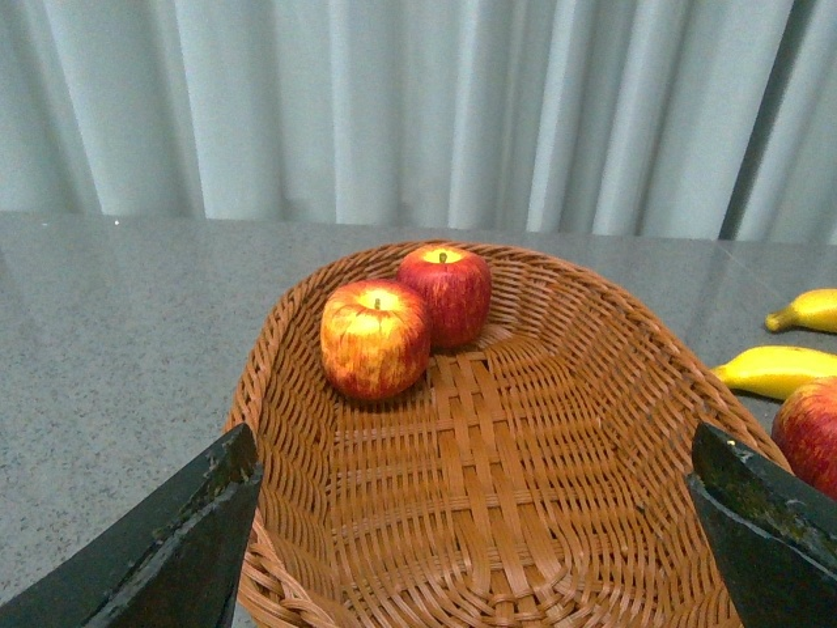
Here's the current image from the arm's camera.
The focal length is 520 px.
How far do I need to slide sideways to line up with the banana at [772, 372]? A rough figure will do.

23cm right

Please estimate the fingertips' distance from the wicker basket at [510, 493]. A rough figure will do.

18cm

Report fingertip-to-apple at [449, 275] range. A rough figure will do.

25cm

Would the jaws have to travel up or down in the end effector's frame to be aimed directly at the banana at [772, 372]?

down

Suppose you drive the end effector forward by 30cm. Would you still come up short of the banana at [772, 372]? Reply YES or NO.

NO

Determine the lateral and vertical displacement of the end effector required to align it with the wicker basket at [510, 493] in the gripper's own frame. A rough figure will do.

4cm right, 14cm down

